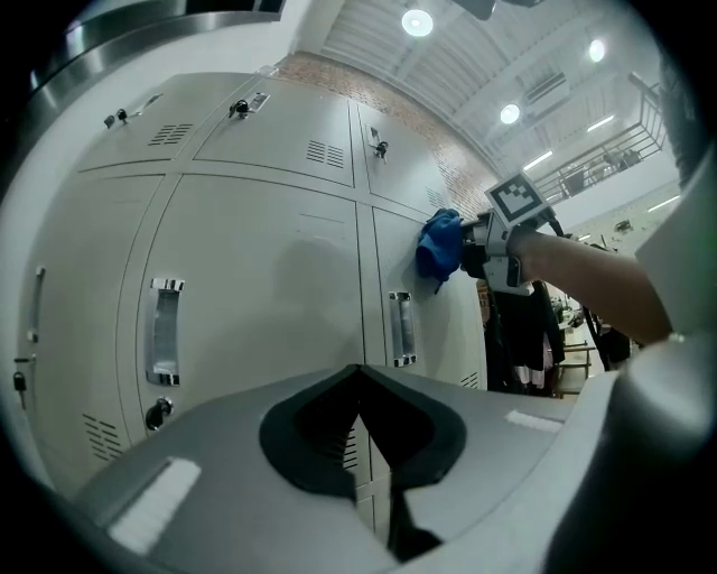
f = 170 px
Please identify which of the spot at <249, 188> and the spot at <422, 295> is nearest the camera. The spot at <249, 188>
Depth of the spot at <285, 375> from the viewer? 16 cm
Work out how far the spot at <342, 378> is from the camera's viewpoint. 9 cm
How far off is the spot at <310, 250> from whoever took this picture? 20 cm
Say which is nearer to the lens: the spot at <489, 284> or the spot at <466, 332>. The spot at <489, 284>
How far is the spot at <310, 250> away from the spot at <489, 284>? 26 cm
